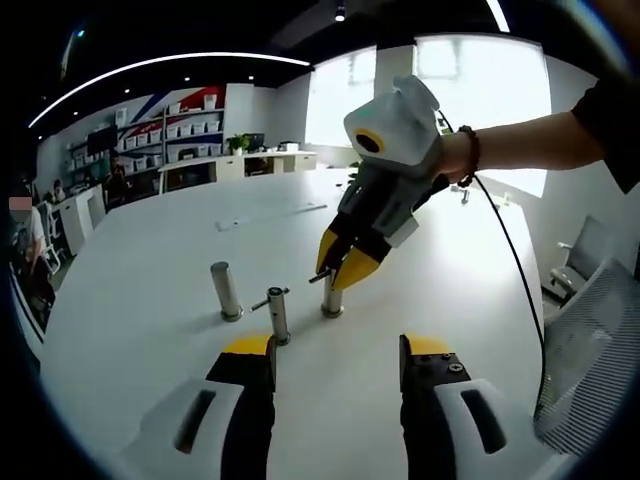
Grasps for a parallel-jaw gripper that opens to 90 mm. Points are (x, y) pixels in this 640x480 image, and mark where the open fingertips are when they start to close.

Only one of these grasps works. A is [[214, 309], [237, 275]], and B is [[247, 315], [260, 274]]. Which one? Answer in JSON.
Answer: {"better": "A", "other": "misses"}

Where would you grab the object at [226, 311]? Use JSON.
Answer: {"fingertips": [[207, 295], [244, 285]]}

